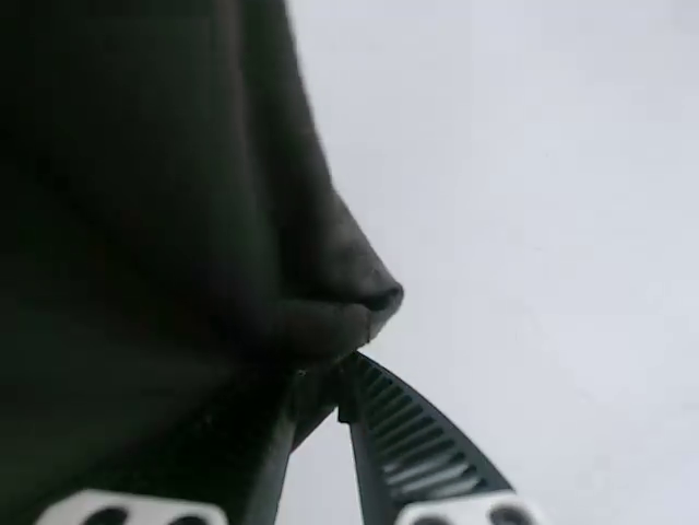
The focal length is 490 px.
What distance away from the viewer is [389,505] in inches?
3.11

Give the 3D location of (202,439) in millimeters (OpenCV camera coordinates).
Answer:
(-29, 32, 91)

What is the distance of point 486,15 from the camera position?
0.346 meters

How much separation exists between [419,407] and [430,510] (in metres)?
0.033

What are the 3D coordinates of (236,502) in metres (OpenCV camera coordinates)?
(-0.019, 0.037, 0.077)

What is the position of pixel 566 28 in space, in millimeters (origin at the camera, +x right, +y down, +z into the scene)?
(146, -165, 349)

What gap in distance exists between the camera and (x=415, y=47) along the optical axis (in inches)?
13.45

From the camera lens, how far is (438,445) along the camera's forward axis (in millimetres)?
93

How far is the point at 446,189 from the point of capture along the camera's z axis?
33.5 centimetres

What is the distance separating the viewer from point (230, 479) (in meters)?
0.081

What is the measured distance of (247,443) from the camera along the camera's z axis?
0.301ft

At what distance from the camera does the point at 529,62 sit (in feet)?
1.133

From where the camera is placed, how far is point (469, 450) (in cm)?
9.1
